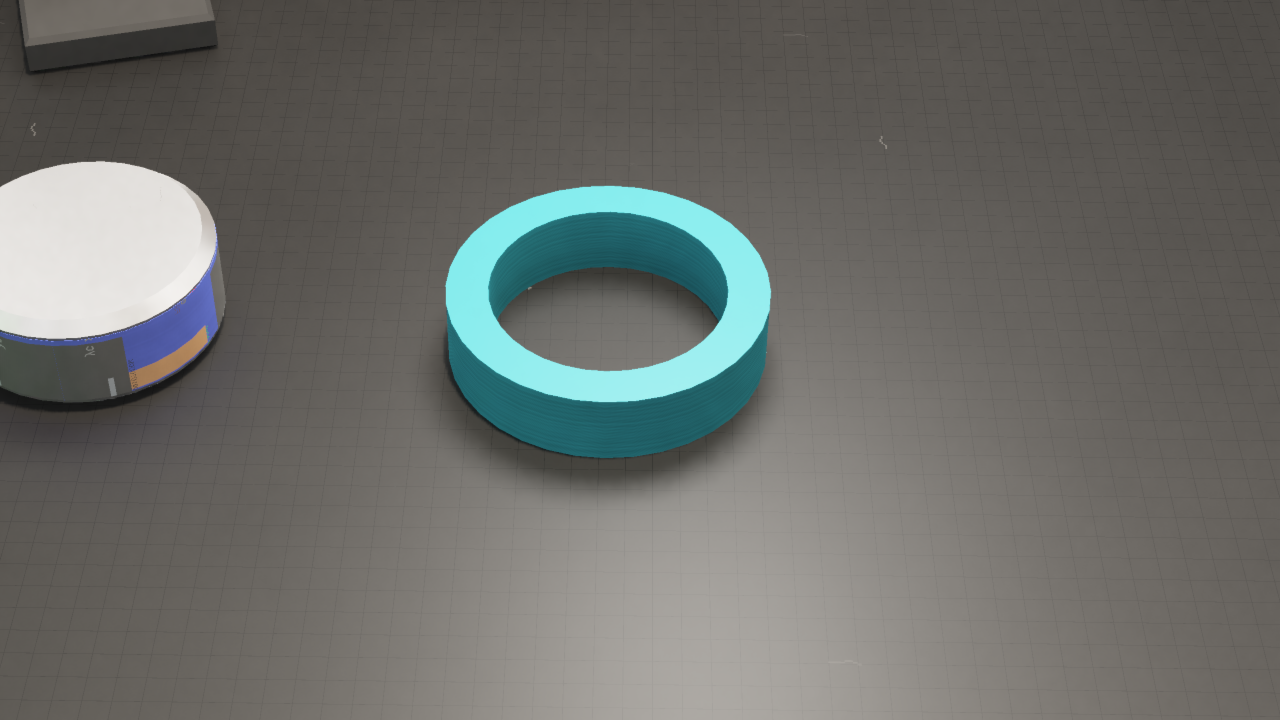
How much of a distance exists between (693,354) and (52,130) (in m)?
0.27

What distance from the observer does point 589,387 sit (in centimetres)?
68.5

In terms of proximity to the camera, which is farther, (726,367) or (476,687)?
(726,367)

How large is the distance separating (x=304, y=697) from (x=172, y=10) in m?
0.32

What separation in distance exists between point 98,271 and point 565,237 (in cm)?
15.1

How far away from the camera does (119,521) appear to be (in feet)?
2.21

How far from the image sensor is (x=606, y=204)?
74.8cm

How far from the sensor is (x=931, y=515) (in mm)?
682

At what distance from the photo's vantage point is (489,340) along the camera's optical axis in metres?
0.70

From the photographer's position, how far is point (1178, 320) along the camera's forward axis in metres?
0.75

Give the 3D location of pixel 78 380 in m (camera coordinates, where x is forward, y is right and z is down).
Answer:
(0.699, -0.173, 0.006)

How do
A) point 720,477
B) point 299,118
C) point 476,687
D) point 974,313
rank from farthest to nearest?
point 299,118 → point 974,313 → point 720,477 → point 476,687

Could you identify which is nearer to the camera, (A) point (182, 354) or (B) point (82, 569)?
(B) point (82, 569)

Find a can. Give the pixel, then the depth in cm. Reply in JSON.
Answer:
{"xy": [103, 281], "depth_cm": 70.0}

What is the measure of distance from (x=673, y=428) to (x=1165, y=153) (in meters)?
0.23

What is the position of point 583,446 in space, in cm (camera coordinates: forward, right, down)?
(69.4, -1.7, 2.6)

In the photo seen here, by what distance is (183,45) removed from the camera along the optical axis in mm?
844

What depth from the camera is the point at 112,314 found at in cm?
69.0
